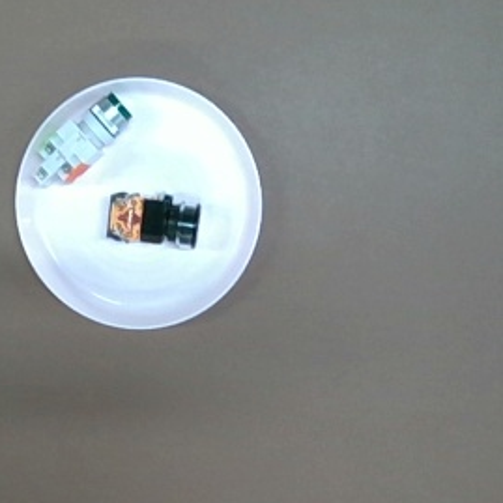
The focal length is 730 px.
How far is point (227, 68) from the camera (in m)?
0.53
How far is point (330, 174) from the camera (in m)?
0.54
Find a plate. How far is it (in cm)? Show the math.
Position in the image: (182, 148)
Edge pixels: (138, 79), (138, 328)
Size in the image = 328 - 79 = 249 px
Real size: about 18.4 cm
Distance from the camera = focal length * real size / size in the image = 730 * 18.4 / 249 = 53.9 cm
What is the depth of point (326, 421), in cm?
59.0
